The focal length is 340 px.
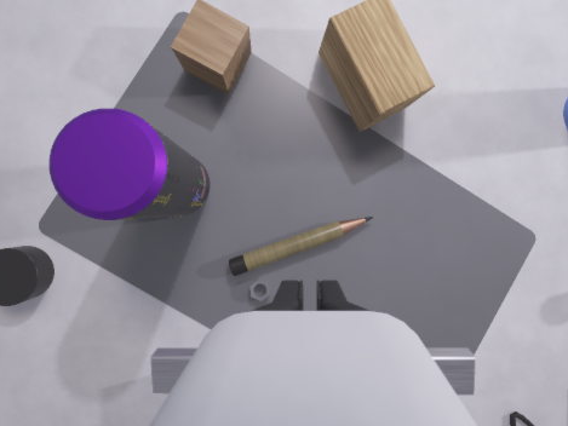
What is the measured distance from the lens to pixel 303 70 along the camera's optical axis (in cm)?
29.9

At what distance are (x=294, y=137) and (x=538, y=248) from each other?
0.248m

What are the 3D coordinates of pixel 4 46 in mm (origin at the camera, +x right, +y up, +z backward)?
(-228, 138, -288)

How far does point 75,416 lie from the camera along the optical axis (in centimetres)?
29.3

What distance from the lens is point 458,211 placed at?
1.003 feet

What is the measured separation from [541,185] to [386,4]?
220 mm

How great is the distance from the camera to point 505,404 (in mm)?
309

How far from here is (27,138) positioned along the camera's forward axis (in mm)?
289

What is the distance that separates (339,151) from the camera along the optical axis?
0.300 m

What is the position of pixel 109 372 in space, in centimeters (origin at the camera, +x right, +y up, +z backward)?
(-14.2, -13.0, -29.3)

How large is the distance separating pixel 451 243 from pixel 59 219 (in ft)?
1.104

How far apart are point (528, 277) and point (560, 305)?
1.60 inches

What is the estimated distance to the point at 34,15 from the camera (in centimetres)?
28.8

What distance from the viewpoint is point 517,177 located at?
309mm
